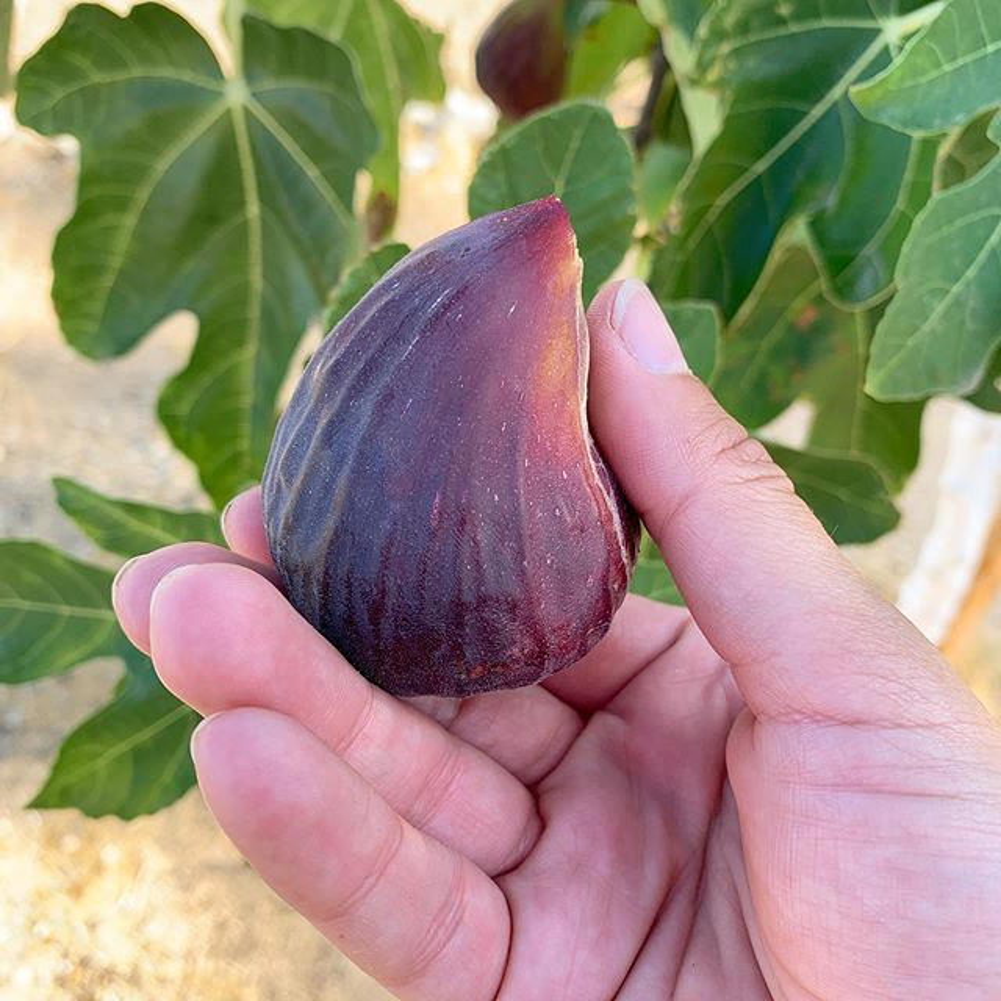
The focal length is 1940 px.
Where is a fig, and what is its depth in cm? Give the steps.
Position in the image: (455, 470)
Endpoints: (432, 690), (484, 216)
Size in pixels = √((484 - 432)² + (690 - 216)²) = 477 px
Actual size ≈ 7.1 cm
Distance = focal length · actual size / size in pixels = 1940 · 7.1 / 477 = 28.9 cm
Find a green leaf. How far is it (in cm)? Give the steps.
Position in the image: (566, 174)
Endpoints: (509, 130), (631, 236)
Size in pixels = √((631 - 509)² + (236 - 130)²) = 162 px
Actual size ≈ 2.9 cm
Distance = focal length · actual size / size in pixels = 1940 · 2.9 / 162 = 34.7 cm
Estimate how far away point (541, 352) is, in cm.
28.6
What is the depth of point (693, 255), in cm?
36.8
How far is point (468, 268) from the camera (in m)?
0.286
